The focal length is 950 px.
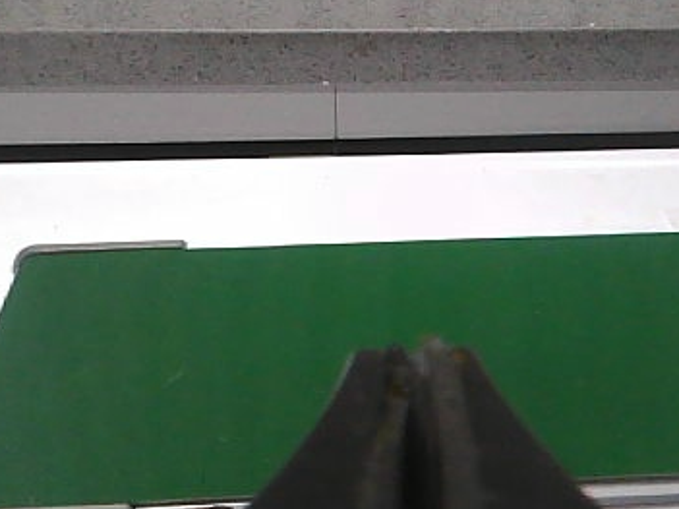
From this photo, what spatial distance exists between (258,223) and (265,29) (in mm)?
125

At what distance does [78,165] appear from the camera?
26.03 inches

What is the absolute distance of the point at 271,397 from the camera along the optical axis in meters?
0.388

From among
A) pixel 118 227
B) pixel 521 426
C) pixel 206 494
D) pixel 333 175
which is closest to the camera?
pixel 521 426

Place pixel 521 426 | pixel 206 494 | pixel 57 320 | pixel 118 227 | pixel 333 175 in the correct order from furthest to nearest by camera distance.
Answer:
pixel 333 175
pixel 118 227
pixel 57 320
pixel 206 494
pixel 521 426

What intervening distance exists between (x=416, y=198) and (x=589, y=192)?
0.380 ft

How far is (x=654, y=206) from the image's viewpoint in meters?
0.609

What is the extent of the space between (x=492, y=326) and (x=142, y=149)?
34.0cm

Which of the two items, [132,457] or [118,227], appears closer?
[132,457]

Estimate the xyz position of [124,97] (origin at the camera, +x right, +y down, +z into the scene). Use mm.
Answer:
(-143, -105, 642)

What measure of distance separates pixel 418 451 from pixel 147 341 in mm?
326

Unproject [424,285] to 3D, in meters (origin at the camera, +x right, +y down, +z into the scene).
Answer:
(0.040, 0.014, 0.442)

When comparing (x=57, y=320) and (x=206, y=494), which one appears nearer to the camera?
(x=206, y=494)

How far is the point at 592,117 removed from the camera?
65.2cm

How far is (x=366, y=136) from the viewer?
66.5cm

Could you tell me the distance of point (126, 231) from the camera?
0.599 meters

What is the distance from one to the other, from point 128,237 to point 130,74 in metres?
0.112

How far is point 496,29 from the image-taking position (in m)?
0.605

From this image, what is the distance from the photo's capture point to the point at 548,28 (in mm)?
606

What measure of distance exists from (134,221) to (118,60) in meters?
0.106

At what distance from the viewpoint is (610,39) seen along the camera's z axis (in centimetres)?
60.8

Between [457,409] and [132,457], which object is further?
[132,457]

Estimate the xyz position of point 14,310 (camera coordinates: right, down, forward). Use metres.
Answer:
(-0.143, 0.024, 0.436)
